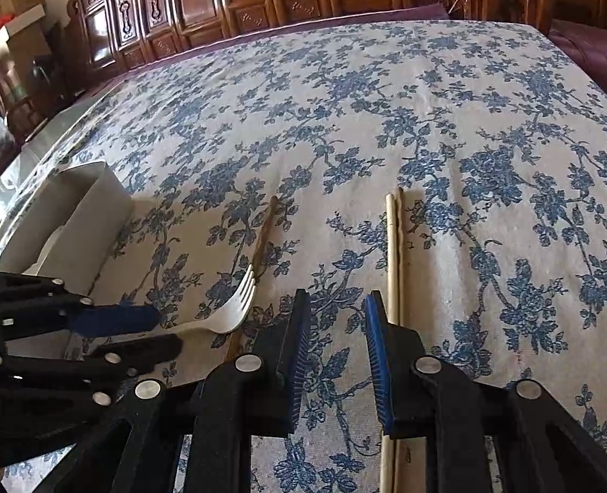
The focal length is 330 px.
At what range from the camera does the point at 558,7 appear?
26.48 inches

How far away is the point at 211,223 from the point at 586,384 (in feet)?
0.893

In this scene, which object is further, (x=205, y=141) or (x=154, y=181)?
(x=205, y=141)

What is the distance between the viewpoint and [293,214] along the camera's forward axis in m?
0.237

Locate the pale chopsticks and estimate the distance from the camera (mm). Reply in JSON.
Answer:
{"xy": [394, 255], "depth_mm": 188}

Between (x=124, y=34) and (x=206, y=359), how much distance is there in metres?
1.803

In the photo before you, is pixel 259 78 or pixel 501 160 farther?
pixel 259 78

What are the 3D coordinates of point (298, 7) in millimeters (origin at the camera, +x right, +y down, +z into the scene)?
(-41, -903, 1018)

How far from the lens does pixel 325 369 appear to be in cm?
16.2

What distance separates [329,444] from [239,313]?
9.2 cm

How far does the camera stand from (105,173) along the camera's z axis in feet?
0.849

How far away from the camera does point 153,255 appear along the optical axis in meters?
0.249

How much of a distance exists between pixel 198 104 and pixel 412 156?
0.327 metres

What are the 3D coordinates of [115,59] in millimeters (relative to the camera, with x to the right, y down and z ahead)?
(-1056, -971, 1362)

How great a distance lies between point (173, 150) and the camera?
0.353m

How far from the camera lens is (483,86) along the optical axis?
0.953ft

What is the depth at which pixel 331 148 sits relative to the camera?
276 millimetres

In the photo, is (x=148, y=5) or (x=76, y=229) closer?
(x=76, y=229)
